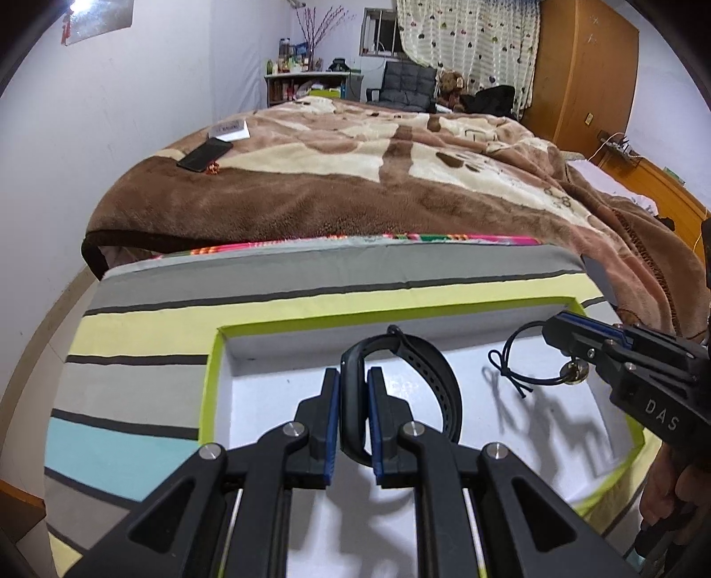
> The white box seen at (229, 130): how much farther than the brown blanket seen at (356, 177)? Use inches. Tell me briefly.
4.1 in more distance.
> distance from camera to the lime-rimmed tray seen at (208, 387)? Use inches. Tell me briefly.
Maybe 4.7 in.
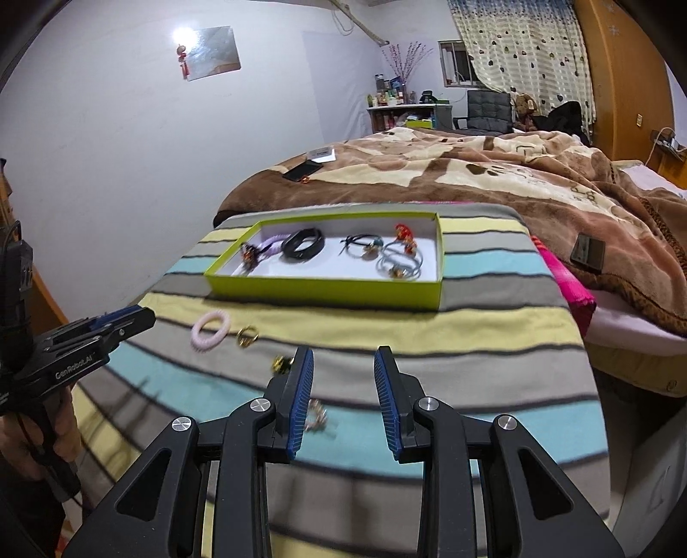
> The point at (445, 89): how much farther than the lime-green tray seen at (326, 289)? Use inches. Tell me briefly.
65.8 in more distance.
> distance from camera to the sparkly clip seen at (316, 419)? Use inches. Tell me briefly.
Maybe 6.8 in.
